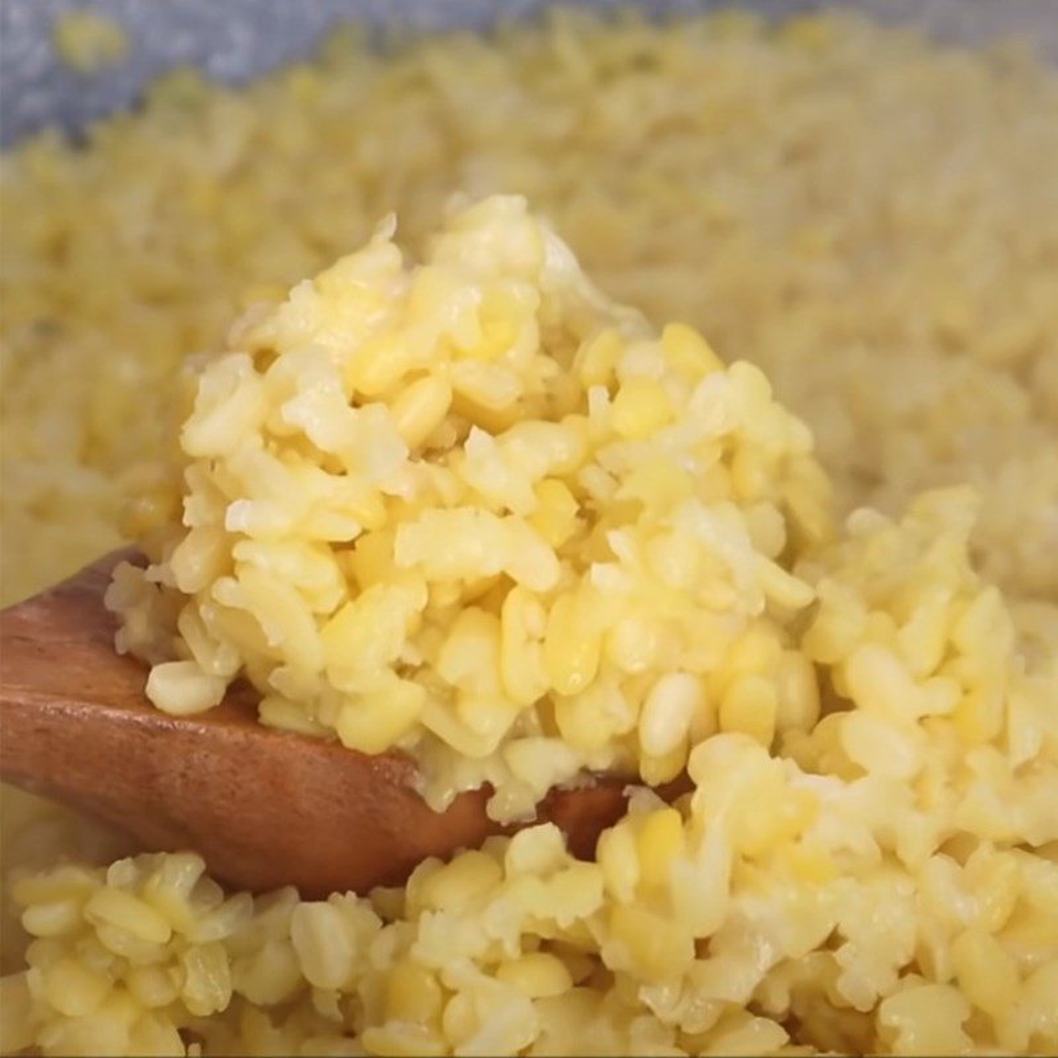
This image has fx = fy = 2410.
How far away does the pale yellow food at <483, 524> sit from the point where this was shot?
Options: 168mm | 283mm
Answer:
168mm
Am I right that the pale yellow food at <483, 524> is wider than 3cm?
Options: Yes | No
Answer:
Yes
